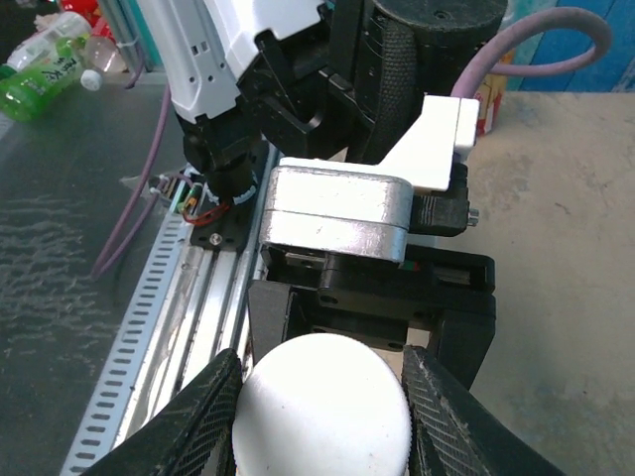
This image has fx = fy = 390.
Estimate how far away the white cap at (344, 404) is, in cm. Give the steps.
True size ≈ 3.6 cm
Edge pixels: (237, 404), (407, 404)
Apparent size = 407 − 237 = 170 px
Depth = focal length × true size ÷ apparent size = 390 × 3.6 ÷ 170 = 8.3 cm
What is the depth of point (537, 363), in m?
0.386
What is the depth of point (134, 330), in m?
0.427
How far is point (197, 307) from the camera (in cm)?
44.1
